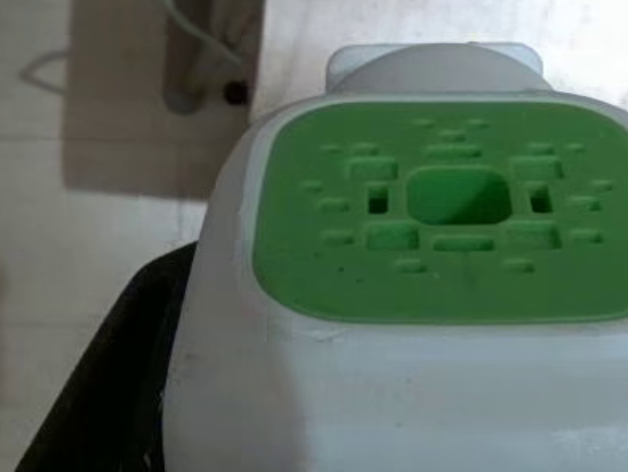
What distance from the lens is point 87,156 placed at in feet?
3.774

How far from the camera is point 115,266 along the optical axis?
1.168 m

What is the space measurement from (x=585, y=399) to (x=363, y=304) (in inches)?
0.75

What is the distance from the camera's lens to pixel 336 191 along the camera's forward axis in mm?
95

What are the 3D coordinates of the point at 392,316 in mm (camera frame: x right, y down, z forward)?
(6, 7, 83)

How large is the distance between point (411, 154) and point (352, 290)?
0.019 metres

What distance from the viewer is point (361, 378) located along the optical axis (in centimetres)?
8.0

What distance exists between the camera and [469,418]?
79 millimetres

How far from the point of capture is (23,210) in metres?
1.147

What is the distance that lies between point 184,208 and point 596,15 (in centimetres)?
78.2

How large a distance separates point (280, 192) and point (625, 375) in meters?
0.035

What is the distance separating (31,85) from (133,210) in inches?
6.68

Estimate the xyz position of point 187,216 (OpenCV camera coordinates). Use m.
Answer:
(-0.143, -0.019, 1.176)

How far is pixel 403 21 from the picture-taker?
426 millimetres

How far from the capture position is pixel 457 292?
0.085 meters

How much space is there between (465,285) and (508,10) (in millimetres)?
368

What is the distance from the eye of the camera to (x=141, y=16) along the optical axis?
3.738 ft

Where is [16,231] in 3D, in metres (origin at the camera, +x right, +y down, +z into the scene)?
(-0.326, -0.003, 1.149)
